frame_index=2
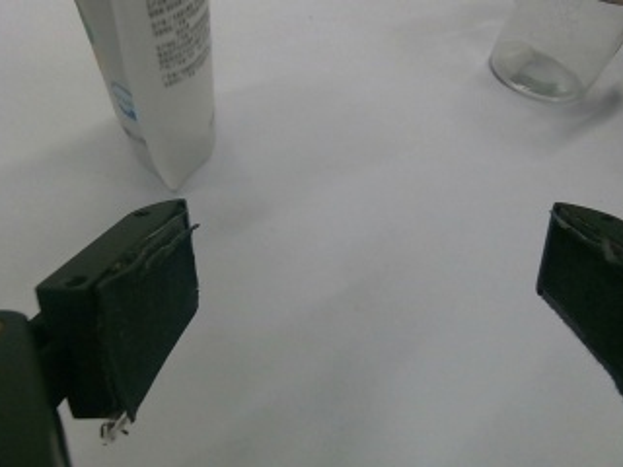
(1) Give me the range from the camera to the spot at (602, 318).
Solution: 7.7 cm.
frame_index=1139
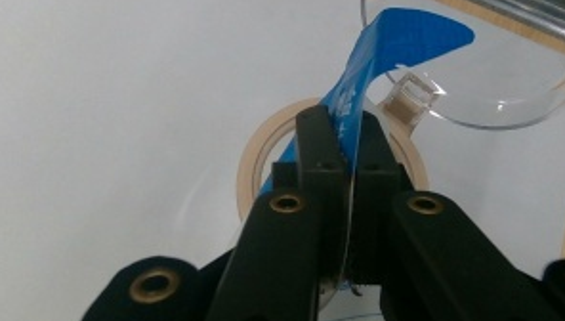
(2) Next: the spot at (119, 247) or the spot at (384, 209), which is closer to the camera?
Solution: The spot at (384, 209), I think.
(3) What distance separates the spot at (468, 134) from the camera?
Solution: It's 28.2 cm away.
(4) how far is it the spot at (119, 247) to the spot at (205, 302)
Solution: Around 20.6 cm, point to point.
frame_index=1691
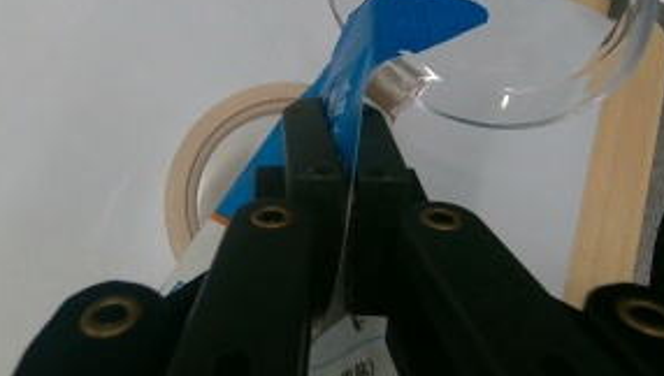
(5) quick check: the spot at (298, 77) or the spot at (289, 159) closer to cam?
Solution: The spot at (289, 159), I think.
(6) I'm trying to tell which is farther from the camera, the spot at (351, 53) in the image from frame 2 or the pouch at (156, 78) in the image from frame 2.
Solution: The farther one is the spot at (351, 53) in the image from frame 2.
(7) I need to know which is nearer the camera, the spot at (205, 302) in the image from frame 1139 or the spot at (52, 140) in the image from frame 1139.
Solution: That would be the spot at (205, 302) in the image from frame 1139.
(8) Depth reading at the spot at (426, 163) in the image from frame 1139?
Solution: 27.3 cm, roughly.
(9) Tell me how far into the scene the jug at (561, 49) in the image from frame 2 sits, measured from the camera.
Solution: The depth is 27.8 cm.
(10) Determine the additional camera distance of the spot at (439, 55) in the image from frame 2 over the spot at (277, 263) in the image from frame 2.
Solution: Close to 13.5 cm.
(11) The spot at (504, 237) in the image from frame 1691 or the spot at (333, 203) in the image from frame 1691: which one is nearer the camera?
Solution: The spot at (333, 203) in the image from frame 1691 is in front.
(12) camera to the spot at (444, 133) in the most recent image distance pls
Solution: Depth: 28.0 cm.
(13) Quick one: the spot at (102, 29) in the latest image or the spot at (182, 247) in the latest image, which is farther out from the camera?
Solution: The spot at (102, 29) in the latest image is deeper.
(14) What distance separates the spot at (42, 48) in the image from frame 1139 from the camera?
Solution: 28.5 cm or so.
